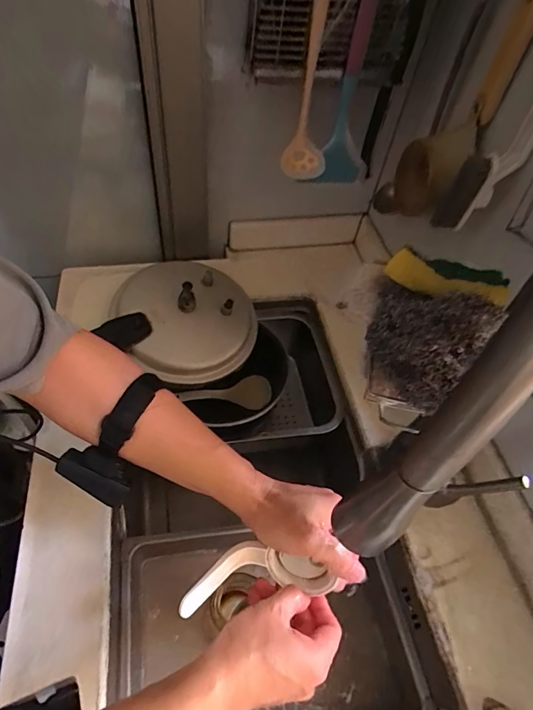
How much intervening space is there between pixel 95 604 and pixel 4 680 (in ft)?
0.355

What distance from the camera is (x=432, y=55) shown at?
0.809 metres

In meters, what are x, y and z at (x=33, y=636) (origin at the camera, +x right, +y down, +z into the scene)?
(-0.251, 0.304, 0.376)

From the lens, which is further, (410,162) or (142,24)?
(410,162)

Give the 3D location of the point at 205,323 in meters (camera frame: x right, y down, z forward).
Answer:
(-0.105, -0.047, 0.662)

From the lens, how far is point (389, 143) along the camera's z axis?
69.7cm

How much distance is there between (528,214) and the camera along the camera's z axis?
1.571 feet

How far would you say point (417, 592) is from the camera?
0.469 m

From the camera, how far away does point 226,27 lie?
2.201ft

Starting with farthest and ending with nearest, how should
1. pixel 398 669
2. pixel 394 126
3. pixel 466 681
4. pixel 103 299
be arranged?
pixel 103 299 → pixel 394 126 → pixel 398 669 → pixel 466 681

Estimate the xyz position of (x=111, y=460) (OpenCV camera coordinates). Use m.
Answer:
(-0.141, 0.097, 0.342)

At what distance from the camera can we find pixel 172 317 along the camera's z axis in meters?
0.645

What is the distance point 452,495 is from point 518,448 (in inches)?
4.81

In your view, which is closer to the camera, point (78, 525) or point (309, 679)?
point (309, 679)

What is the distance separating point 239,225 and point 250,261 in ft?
0.229

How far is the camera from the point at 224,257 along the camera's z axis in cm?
84.2

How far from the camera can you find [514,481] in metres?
0.398

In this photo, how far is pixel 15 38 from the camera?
109.9 cm

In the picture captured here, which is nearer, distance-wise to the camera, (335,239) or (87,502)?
(87,502)

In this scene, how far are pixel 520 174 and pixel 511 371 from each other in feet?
1.257

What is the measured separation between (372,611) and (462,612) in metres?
0.162

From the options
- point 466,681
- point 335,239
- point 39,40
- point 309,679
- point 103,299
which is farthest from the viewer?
point 39,40

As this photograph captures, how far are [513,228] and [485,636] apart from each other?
45.8cm
